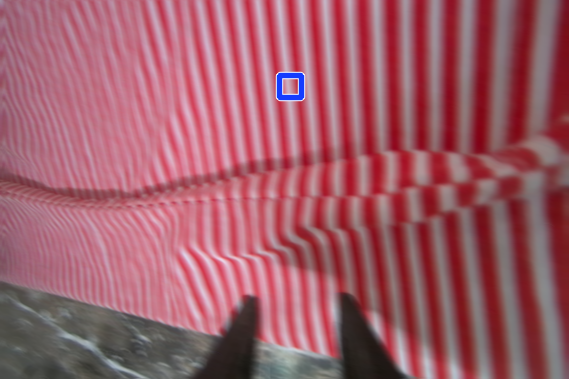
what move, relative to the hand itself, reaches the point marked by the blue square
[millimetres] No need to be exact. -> left by 2 millimeters, then up by 78 millimeters, then forward by 45 millimeters
